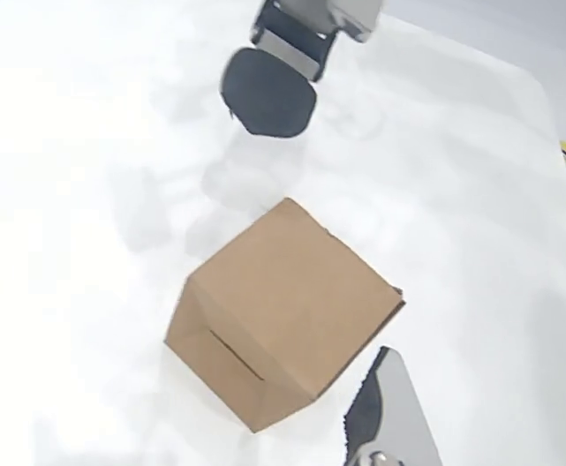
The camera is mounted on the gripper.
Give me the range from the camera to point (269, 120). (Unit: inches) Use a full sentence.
The estimated depth of point (269, 120) from the camera is 11.6 in.

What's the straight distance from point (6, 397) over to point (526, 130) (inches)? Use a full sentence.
As the crow flies, point (6, 397) to point (526, 130) is 22.7 in.

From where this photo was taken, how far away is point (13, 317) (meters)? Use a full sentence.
The estimated depth of point (13, 317) from the camera is 0.225 m.

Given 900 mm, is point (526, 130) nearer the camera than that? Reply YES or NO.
YES

